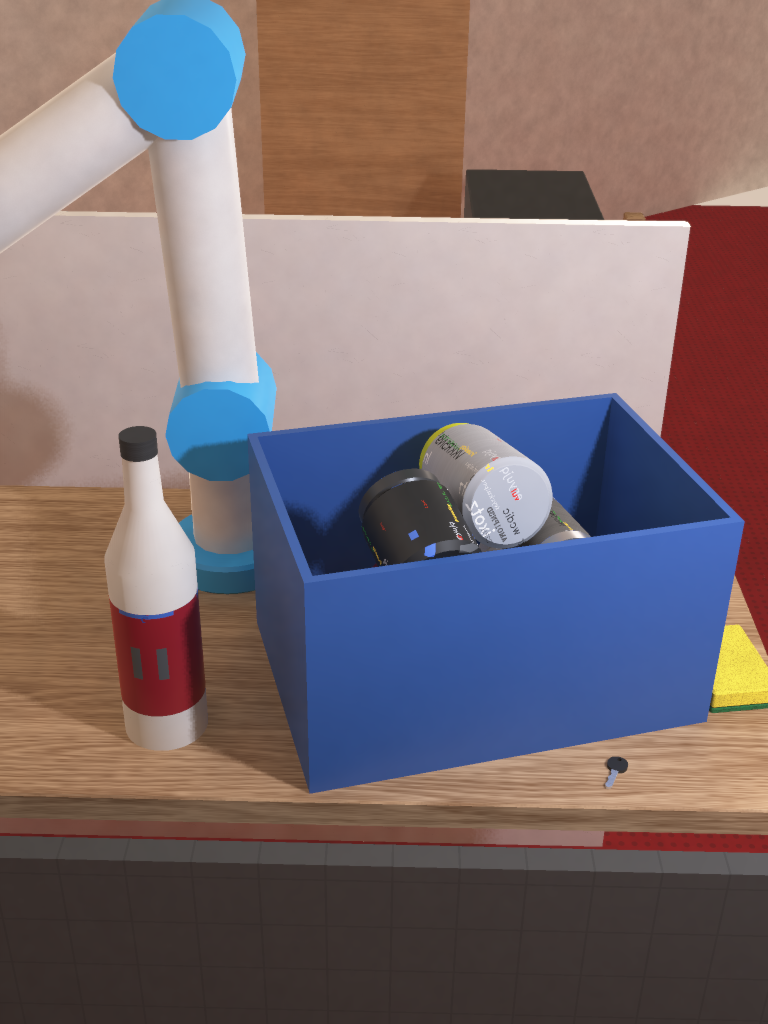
Q1. More than 690 millimetres between the camera and the spot at <539, 733>?
A1. Yes

Q2. Range to the jar @ <489, 483>? Reply in plain English.
A2. In this image, the depth of the jar @ <489, 483> is roughly 1053 millimetres.

Q3. So which is further, the key @ <615, 769> or the spot at <271, 417>? Reply in plain English.
A3. Checking the key @ <615, 769> against the spot at <271, 417>, the farther from the camera turns out to be the spot at <271, 417>.

Q4. camera to the bottle @ <154, 607> distance pls
Reply in plain English.
A4. Measured from the camera, the bottle @ <154, 607> is 1031 millimetres away.

Q5. What's the z-distance of the spot at <681, 734> from the camera? Reply in plain English.
A5. The camera is separated from the spot at <681, 734> by 1138 millimetres.

Q6. What's the range from the camera to the spot at <734, 694>? Reply in plain English.
A6. From where the picture was taken, the spot at <734, 694> is about 1155 millimetres away.

Q7. Measure the jar @ <489, 483> to the key @ <615, 769>, straight line. Reply in plain English.
A7. Taking depth into account, the jar @ <489, 483> and the key @ <615, 769> are 280 millimetres apart.

Q8. Less than 700 millimetres between the lens and the spot at <521, 717>?
A8. No

